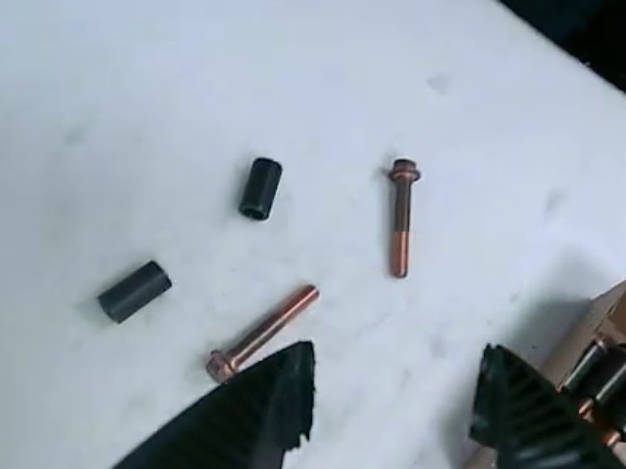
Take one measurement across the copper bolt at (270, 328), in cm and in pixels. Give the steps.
Actual size ≈ 7.0 cm
Opposite edges: (209, 373), (318, 294)
Apparent size = √((318 - 209)² + (373 - 294)²) = 135 px
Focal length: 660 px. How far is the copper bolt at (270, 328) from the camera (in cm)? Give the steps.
Depth = focal length × actual size / apparent size = 660 × 7.0 / 135 = 34.2 cm
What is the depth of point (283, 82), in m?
0.416
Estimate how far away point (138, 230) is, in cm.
35.6
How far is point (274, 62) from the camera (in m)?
0.421
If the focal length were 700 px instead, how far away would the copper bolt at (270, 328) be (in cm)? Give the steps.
Depth = focal length × actual size / apparent size = 700 × 7.0 / 135 = 36.3 cm
